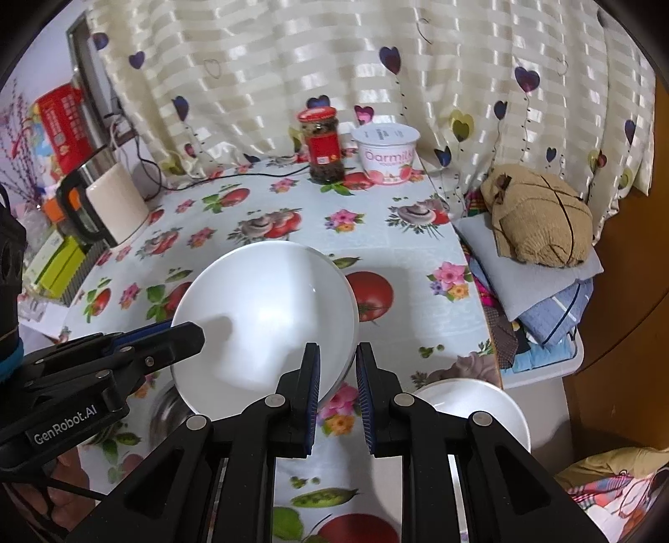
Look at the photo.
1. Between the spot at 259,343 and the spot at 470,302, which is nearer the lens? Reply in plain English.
The spot at 259,343.
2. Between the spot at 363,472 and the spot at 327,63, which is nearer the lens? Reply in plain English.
The spot at 363,472.
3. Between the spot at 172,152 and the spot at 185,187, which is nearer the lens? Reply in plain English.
The spot at 172,152.
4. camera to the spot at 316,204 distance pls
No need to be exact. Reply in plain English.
Depth: 40 centimetres.
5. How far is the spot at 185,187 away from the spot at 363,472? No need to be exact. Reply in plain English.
Just about 71 centimetres.
